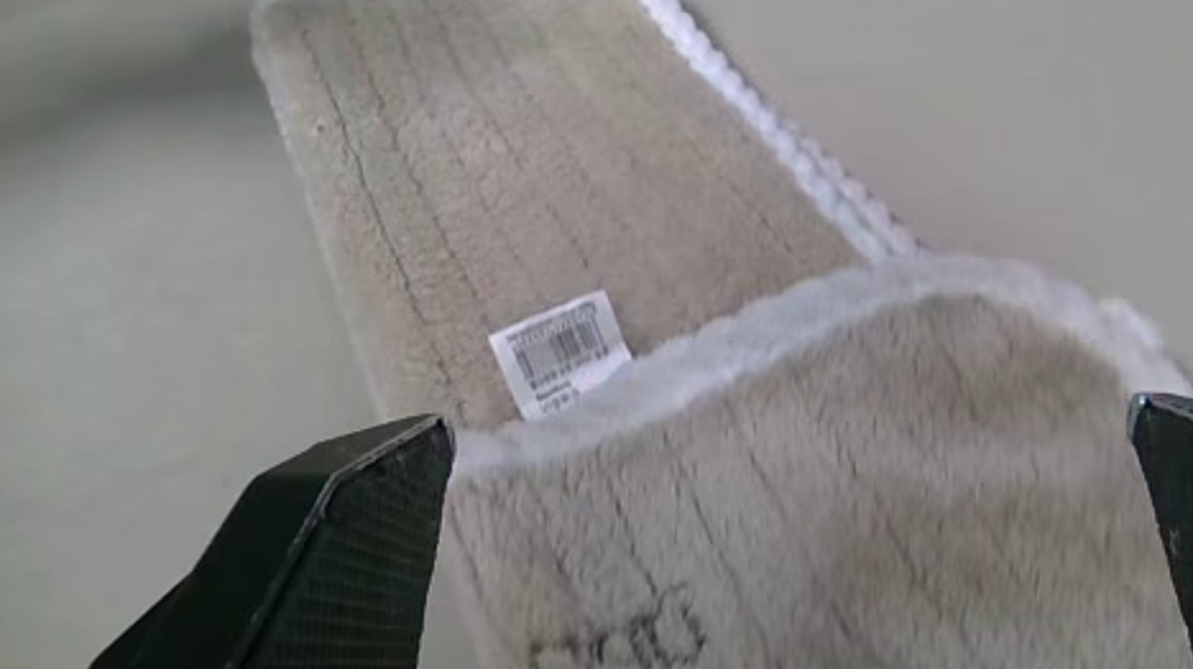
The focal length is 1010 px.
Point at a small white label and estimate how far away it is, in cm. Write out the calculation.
Pixel: (563, 353)
Edge pixels: (506, 381), (620, 330)
Apparent size = √((620 - 506)² + (381 - 330)²) = 125 px
True size ≈ 2.4 cm
Distance from the camera = focal length · true size / apparent size = 1010 · 2.4 / 125 = 19.4 cm
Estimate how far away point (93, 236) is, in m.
0.245
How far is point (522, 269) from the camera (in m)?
0.215
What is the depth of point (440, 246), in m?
0.223
